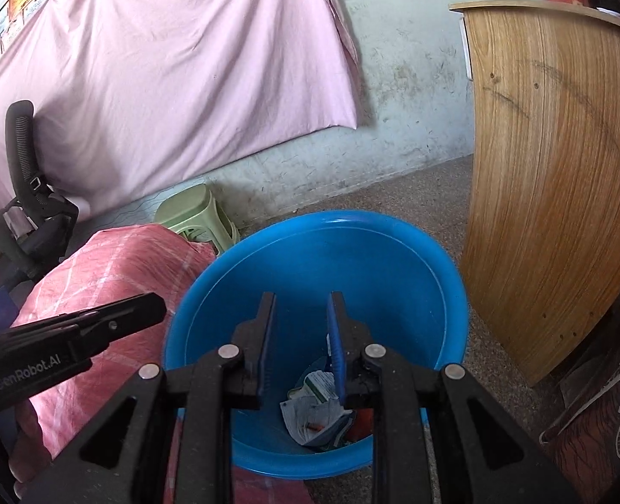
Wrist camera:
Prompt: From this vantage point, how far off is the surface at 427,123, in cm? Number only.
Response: 108.1

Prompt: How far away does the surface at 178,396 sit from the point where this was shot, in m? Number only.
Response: 0.066

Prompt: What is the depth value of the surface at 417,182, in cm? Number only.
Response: 115.6

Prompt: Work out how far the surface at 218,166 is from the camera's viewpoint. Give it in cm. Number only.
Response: 98.4

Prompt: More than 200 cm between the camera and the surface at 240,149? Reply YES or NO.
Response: NO.

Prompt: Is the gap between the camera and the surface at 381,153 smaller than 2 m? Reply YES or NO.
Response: YES.

